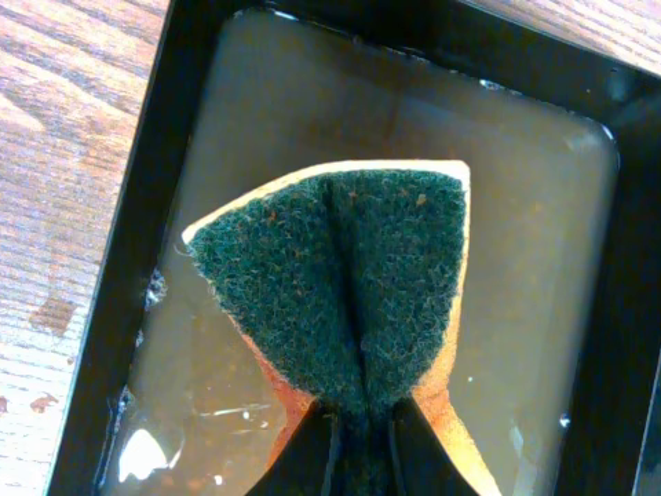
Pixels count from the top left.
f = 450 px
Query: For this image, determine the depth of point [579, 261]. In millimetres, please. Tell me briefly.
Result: 184 mm or so.
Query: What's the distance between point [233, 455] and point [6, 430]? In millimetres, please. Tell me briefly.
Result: Around 76 mm.
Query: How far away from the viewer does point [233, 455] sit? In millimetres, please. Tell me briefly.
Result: The camera is 165 mm from point [233, 455].
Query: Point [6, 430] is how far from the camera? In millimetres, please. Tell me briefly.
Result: The depth is 159 mm.
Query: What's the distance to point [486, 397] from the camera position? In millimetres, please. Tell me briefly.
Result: Somewhere near 179 mm.
